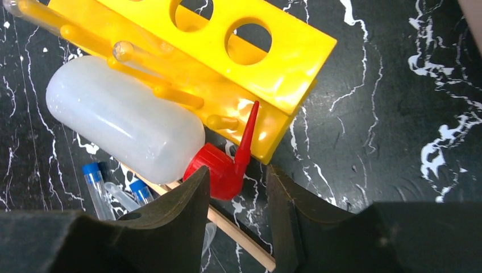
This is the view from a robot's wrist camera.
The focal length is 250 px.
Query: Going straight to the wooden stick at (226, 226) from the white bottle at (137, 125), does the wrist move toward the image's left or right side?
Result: right
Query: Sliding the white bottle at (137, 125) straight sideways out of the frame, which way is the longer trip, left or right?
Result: right
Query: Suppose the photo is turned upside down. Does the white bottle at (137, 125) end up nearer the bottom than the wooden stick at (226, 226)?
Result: yes
